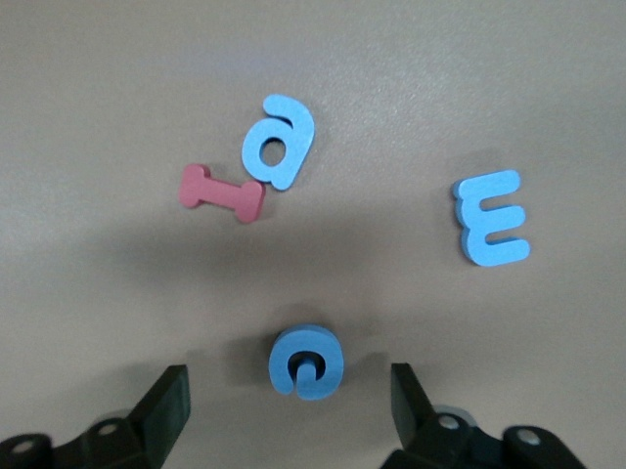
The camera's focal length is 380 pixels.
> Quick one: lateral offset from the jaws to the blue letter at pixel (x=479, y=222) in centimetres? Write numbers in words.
Right: seven centimetres
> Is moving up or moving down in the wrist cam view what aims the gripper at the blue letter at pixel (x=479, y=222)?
Up
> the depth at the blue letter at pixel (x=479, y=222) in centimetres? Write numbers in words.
Fifteen centimetres
